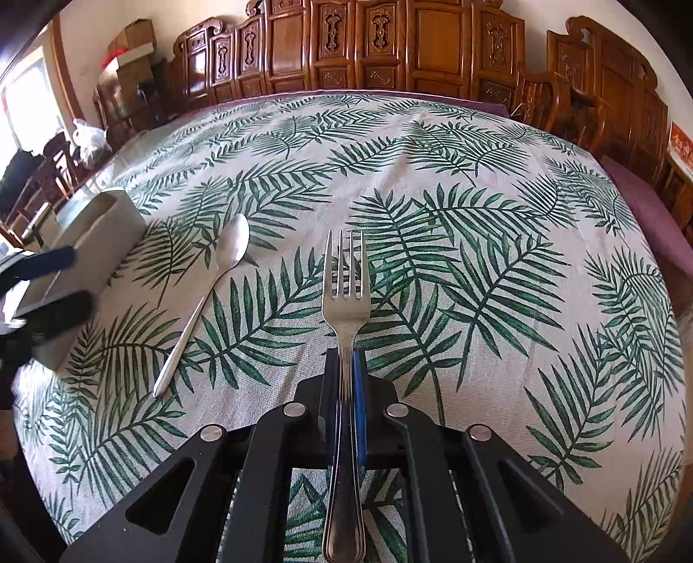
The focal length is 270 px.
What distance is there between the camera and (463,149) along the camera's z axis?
267 millimetres

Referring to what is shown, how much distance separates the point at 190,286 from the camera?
6.95 inches

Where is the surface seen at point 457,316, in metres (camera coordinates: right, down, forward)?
(0.065, 0.014, 0.144)

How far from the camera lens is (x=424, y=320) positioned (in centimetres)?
14.5

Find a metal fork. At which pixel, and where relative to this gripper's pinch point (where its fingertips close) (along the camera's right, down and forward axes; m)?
[344, 299], offset (-0.001, -0.032, 0.022)

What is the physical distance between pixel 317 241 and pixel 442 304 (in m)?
0.096

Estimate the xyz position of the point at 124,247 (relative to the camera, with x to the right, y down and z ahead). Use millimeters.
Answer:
(-232, -47, 206)

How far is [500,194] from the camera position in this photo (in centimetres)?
20.9

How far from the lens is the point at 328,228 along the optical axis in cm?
19.5

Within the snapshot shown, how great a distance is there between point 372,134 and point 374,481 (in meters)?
0.354

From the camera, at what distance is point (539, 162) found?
0.834 feet

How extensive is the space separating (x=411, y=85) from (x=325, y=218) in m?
1.051

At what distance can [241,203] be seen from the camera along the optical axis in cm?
22.6

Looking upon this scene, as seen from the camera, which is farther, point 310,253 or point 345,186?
point 345,186

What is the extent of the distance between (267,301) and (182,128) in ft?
2.253

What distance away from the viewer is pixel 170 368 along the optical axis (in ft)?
0.452

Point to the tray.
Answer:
(104, 230)

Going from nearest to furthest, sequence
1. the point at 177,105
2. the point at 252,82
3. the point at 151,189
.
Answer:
the point at 151,189
the point at 252,82
the point at 177,105

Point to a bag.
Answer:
(89, 139)

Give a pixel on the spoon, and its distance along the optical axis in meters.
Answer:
(234, 247), 0.184 meters

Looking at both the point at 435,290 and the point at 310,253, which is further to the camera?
the point at 310,253
